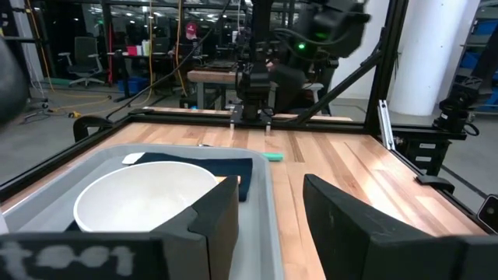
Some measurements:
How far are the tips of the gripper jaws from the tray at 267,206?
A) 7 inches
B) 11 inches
B) 11 inches
